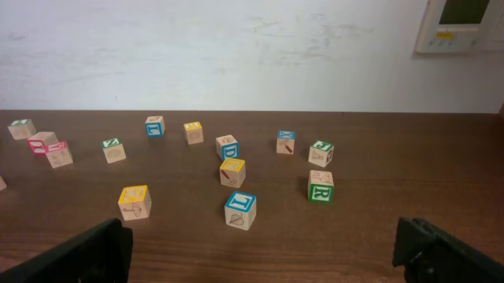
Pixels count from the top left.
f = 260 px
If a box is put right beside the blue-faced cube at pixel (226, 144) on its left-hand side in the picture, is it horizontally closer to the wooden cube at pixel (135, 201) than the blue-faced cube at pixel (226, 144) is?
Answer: yes
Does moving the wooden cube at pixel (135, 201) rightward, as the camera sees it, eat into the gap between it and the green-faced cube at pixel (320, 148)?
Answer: yes
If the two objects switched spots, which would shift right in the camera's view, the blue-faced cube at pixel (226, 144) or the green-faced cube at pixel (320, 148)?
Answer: the blue-faced cube
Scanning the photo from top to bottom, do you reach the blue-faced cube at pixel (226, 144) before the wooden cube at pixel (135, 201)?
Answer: yes
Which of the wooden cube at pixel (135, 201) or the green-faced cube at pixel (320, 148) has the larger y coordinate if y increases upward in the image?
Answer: the green-faced cube
